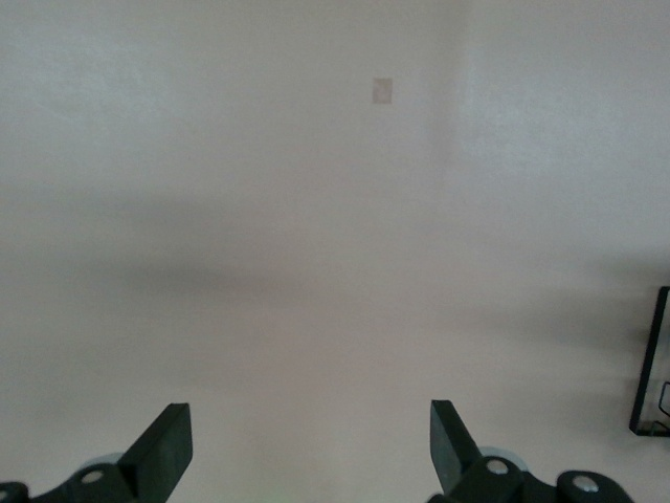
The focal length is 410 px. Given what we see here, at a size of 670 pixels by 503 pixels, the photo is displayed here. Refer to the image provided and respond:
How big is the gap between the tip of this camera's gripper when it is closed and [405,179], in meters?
0.392

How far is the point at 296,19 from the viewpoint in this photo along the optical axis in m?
0.466

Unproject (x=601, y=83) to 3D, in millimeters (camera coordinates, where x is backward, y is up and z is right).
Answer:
(-481, 207, 315)

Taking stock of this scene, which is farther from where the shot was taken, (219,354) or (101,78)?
(219,354)

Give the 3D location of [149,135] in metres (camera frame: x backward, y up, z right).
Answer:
(-0.498, 0.149, -0.234)

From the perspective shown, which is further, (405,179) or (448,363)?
(448,363)

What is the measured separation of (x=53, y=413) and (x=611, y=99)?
0.869 metres

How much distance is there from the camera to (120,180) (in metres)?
0.512

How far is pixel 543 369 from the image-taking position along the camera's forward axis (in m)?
0.574

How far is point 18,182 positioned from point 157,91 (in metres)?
0.219

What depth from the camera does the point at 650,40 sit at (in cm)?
46.9

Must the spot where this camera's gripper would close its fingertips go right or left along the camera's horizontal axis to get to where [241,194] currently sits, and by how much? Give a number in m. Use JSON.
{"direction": "left", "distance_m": 0.113}

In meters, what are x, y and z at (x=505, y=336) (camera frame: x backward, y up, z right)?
(-0.562, -0.112, 0.232)

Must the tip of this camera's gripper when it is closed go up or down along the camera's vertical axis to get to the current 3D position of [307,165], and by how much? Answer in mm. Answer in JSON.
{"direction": "up", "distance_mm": 176}

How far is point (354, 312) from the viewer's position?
55.4cm

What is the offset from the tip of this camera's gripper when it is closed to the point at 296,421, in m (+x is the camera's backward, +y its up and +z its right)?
(-0.432, -0.182, -0.051)

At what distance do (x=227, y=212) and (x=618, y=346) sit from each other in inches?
22.33

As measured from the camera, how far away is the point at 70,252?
535 mm

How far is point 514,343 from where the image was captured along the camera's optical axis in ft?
1.850

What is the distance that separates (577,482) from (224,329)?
0.515 meters

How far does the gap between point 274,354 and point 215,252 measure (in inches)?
6.50

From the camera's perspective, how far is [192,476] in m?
0.621

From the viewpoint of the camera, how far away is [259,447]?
608 millimetres

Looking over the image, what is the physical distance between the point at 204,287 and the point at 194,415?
0.201m

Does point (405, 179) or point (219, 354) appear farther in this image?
point (219, 354)
